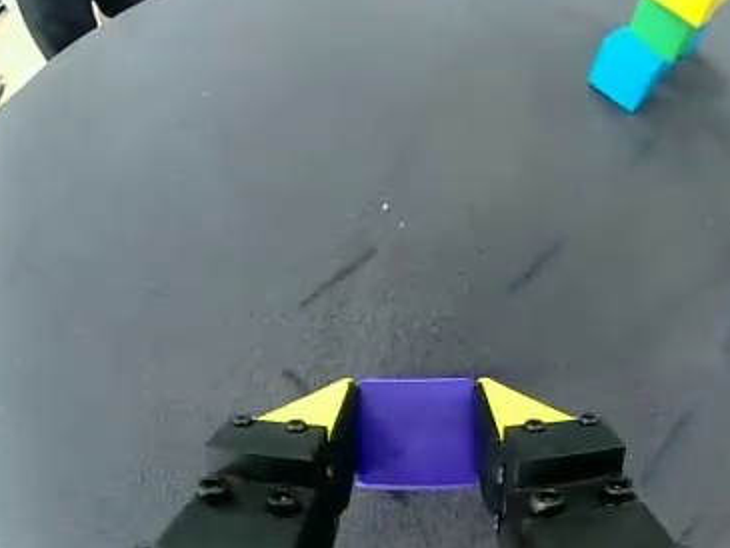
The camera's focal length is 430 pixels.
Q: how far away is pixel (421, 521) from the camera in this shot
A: Approx. 115 mm
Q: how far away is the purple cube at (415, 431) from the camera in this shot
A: Approx. 103 mm
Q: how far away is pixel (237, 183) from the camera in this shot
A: Approx. 178 mm
